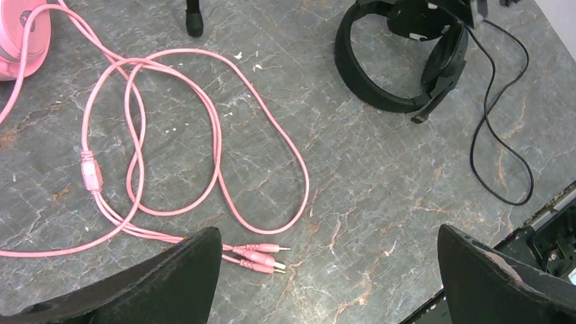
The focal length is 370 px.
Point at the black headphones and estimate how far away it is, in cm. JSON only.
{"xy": [420, 22], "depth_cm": 50.3}
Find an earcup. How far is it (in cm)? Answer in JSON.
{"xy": [0, 1], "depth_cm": 27.3}
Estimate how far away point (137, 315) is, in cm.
8.5
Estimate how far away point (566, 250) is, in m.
0.52
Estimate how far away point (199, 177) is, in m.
0.37
